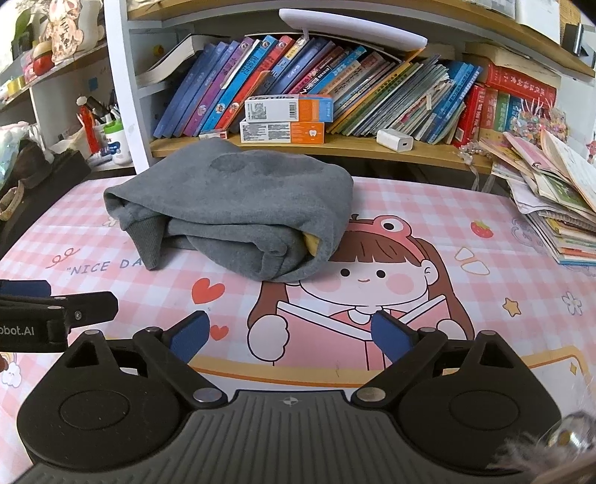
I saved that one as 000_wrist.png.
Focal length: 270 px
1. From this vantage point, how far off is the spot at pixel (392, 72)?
15.0 in.
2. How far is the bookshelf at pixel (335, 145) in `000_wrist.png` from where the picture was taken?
17.3 in.
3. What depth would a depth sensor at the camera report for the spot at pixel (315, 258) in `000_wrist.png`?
10.0 in.
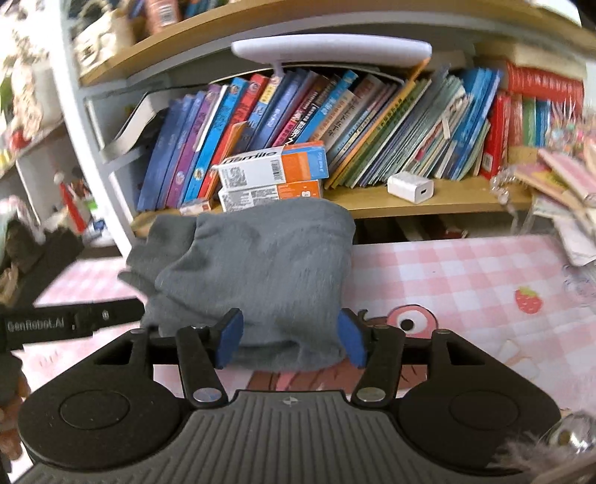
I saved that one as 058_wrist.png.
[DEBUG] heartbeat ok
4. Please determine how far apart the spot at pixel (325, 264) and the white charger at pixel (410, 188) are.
7.2 in.
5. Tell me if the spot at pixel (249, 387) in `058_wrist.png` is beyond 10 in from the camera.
Nope.
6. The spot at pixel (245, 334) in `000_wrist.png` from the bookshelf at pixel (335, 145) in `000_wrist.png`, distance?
13.7 in.
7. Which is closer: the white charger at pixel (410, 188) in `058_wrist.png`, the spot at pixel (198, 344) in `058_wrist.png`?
The spot at pixel (198, 344) in `058_wrist.png`.
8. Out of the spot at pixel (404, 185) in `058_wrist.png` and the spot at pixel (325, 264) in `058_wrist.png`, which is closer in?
The spot at pixel (325, 264) in `058_wrist.png`.
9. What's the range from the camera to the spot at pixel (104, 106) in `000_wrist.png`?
22.4 in.
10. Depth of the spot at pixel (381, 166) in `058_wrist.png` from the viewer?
14.6 in.
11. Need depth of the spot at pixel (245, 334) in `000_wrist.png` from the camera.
8.7 in.
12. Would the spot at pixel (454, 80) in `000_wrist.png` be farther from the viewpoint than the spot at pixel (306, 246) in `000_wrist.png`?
Yep.
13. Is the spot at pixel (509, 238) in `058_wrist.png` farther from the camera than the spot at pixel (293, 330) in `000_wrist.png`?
Yep.
